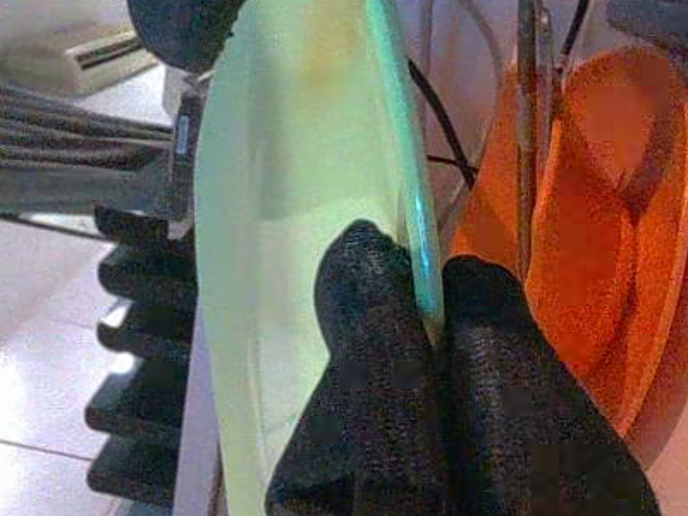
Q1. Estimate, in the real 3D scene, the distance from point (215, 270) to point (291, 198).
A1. Just about 7.3 cm.

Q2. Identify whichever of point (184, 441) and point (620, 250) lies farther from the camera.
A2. The more distant is point (184, 441).

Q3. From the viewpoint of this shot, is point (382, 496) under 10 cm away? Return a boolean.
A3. True

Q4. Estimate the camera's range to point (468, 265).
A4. Looks like 9.3 cm.

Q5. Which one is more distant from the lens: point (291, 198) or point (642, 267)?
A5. That would be point (642, 267).

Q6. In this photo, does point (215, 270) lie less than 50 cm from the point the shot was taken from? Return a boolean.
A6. True

